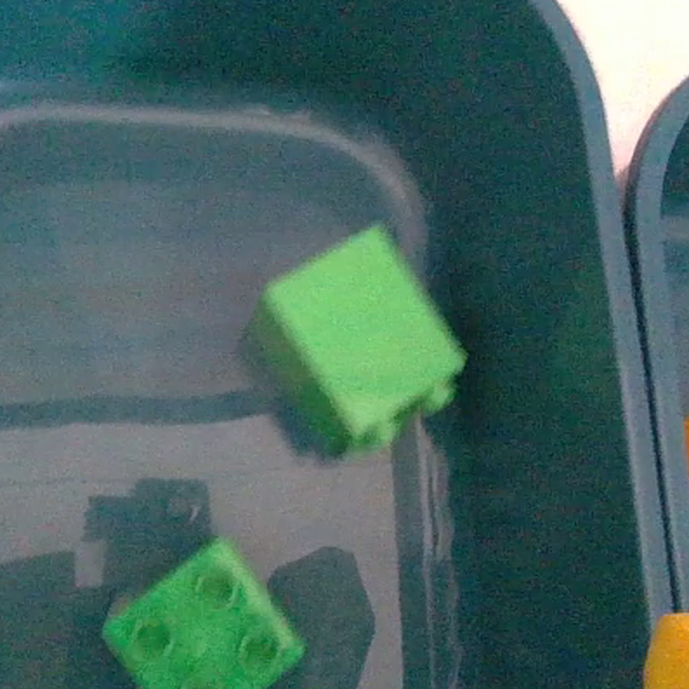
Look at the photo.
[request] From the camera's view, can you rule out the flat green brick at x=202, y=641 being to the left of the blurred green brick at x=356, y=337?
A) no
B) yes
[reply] A
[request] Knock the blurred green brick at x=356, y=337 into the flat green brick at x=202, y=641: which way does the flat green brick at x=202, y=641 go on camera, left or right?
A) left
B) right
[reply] A
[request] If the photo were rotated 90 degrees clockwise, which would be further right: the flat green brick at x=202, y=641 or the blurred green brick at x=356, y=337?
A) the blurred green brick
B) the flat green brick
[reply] A
